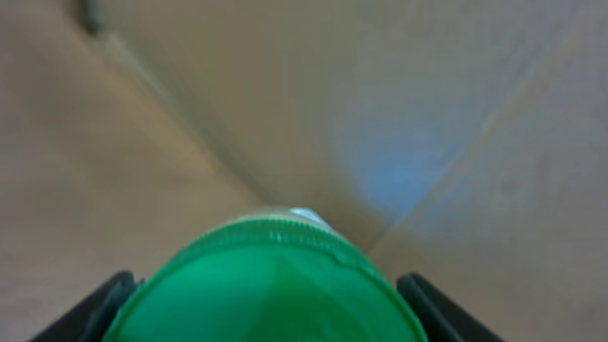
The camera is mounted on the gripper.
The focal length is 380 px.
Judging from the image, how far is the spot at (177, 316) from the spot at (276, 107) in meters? I'd say 0.386 meters.
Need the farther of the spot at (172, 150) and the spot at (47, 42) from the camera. The farther one is the spot at (47, 42).
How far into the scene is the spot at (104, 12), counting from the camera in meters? Around 0.654 meters.
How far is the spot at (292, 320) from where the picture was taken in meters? Estimated at 0.069 meters.
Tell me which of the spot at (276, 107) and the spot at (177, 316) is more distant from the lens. My answer is the spot at (276, 107).
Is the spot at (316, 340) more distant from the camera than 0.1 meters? No
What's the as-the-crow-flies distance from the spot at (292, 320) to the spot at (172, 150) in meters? Straight line: 0.506 meters.
